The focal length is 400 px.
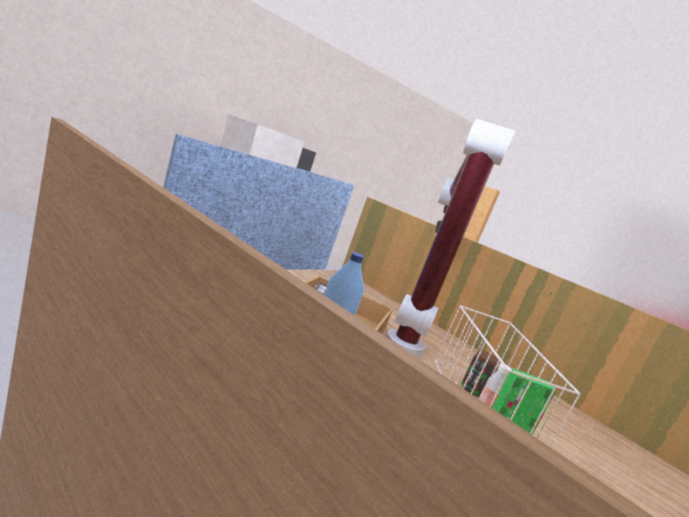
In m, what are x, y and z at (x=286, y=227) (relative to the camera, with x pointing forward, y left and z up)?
(1.742, 0.255, 0.138)

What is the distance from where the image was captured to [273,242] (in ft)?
5.659

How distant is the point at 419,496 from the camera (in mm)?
307

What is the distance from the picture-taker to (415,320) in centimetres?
123.6

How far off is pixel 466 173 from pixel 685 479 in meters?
1.046

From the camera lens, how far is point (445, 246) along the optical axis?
1.181m

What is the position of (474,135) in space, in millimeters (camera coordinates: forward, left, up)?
(1093, -359, 337)

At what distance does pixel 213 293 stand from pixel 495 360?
0.917m

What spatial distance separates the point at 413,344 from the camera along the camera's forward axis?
1272 millimetres

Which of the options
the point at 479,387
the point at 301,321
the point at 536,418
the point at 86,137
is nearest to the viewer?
the point at 301,321

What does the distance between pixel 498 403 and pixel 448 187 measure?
0.768 metres

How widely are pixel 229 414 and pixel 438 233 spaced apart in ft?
2.897

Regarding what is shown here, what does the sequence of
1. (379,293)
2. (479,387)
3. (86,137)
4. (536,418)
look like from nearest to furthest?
(86,137), (536,418), (479,387), (379,293)

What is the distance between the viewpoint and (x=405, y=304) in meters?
1.251

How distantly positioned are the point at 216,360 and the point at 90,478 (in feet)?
1.522

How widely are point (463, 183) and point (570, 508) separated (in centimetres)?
98.9

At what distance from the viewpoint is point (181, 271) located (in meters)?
0.537

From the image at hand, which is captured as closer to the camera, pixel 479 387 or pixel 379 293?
pixel 479 387

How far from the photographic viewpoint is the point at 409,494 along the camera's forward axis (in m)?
0.312

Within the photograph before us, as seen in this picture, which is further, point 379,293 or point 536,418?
point 379,293

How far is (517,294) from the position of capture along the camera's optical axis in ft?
4.753

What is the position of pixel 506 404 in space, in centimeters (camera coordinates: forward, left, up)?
(92.9, -37.9, -34.1)
